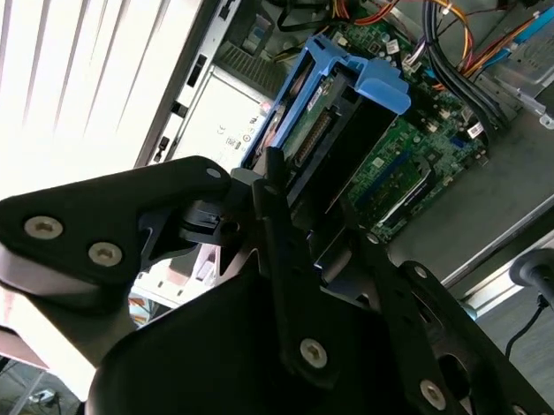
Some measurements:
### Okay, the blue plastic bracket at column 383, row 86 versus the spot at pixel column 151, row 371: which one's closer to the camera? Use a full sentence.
Between the blue plastic bracket at column 383, row 86 and the spot at pixel column 151, row 371, the one closer to the camera is the spot at pixel column 151, row 371.

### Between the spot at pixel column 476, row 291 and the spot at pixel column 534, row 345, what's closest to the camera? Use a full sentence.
Between the spot at pixel column 476, row 291 and the spot at pixel column 534, row 345, the one that comes first in depth is the spot at pixel column 476, row 291.

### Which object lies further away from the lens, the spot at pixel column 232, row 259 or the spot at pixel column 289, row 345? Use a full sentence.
Seen from the camera, of the spot at pixel column 232, row 259 and the spot at pixel column 289, row 345 the further one is the spot at pixel column 232, row 259.

